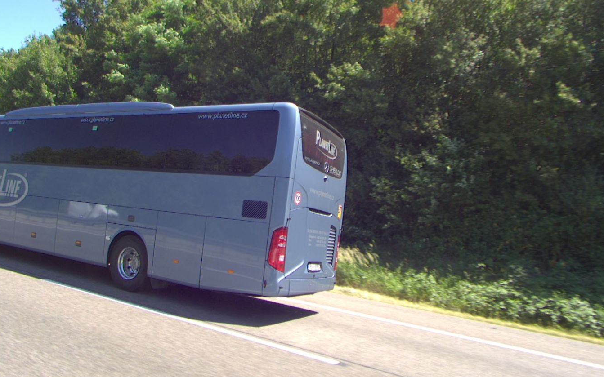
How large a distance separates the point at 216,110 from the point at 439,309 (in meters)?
8.46

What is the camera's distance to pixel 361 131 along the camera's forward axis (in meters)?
7.19

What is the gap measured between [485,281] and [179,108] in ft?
35.8

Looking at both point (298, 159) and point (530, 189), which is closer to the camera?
point (298, 159)

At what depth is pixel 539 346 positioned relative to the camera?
8619 millimetres

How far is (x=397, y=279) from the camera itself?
48.1ft

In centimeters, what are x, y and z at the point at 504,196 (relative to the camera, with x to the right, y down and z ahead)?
(693, 30, 1603)

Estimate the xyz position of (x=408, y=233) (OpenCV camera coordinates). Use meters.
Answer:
(4.26, 1.79, 18.34)

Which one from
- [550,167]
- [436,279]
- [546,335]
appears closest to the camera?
[546,335]

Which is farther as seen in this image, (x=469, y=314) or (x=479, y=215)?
(x=479, y=215)

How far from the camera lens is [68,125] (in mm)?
9544

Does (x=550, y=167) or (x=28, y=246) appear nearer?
(x=28, y=246)

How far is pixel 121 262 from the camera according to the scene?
26.7 feet

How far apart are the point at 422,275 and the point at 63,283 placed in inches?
415

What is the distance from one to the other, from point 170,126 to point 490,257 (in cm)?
1210

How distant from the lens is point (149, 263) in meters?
7.98

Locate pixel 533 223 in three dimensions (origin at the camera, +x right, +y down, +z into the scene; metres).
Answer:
(7.67, 1.16, 15.54)

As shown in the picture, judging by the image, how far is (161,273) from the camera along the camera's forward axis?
777cm

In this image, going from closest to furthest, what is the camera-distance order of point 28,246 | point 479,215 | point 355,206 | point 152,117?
1. point 355,206
2. point 152,117
3. point 28,246
4. point 479,215

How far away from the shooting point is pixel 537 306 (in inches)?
488

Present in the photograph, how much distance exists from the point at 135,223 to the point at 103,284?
1714 millimetres

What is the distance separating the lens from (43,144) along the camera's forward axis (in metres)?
9.73

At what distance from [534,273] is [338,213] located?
37.5 feet
